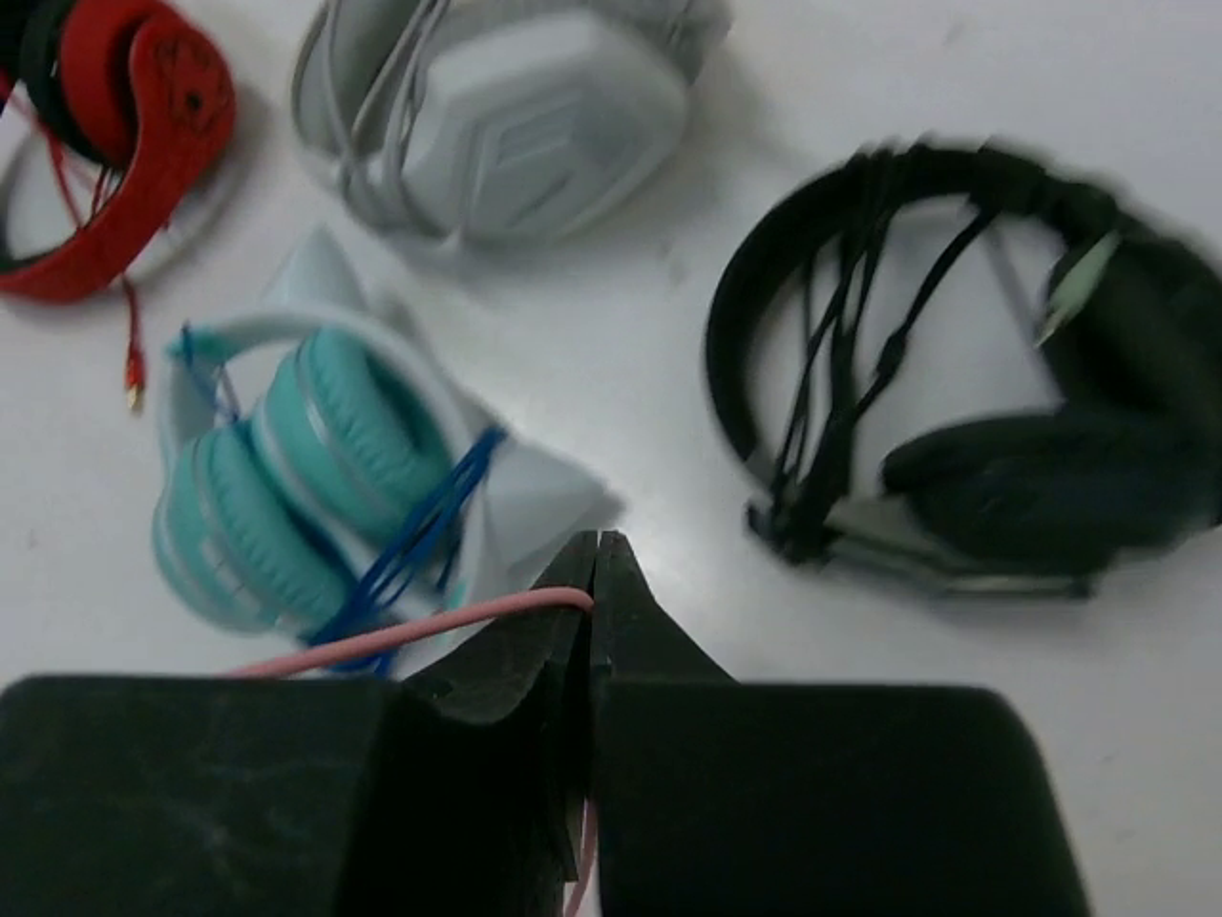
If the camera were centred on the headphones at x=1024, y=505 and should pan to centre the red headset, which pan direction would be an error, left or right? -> right
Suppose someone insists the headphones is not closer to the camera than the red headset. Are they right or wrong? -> wrong
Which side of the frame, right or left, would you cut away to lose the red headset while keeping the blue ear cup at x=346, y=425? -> left
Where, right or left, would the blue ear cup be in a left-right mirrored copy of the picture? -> right
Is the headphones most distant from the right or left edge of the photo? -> left
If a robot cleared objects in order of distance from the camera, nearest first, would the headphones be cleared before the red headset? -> yes
